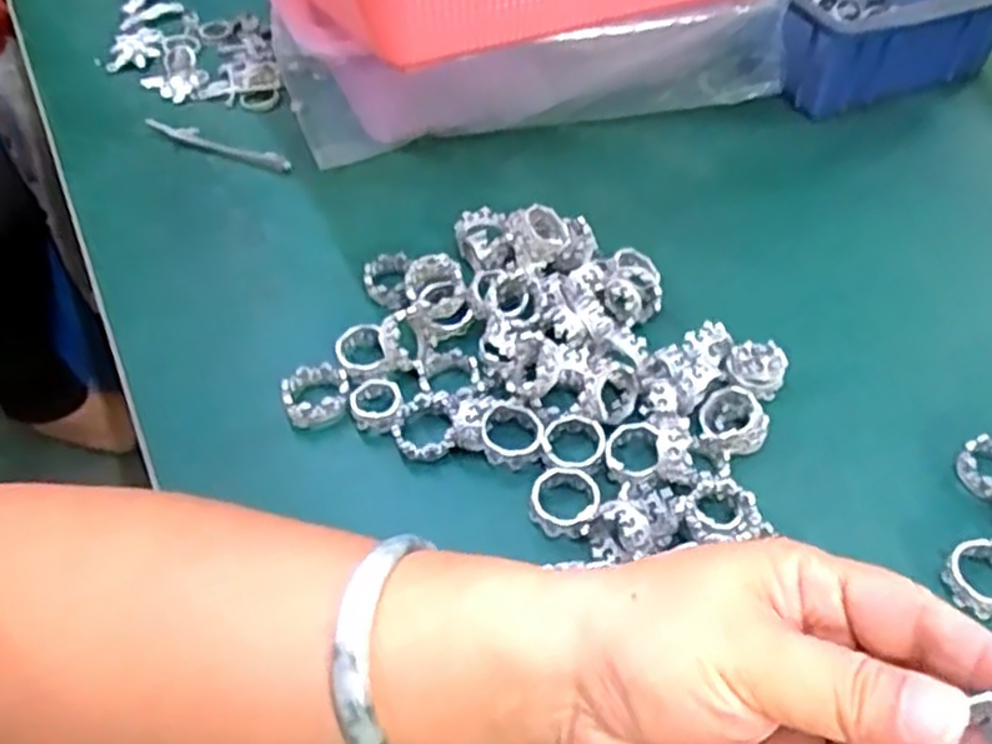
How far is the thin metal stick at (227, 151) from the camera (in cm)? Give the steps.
Opposite edges: (144, 123), (292, 169)
Actual size ≈ 9.3 cm
Size in pixels = √((292 − 144)² + (169 − 123)²) = 155 px
Focal length ≈ 830 px
Depth = focal length × actual size / size in pixels = 830 × 9.3 / 155 = 49.8 cm
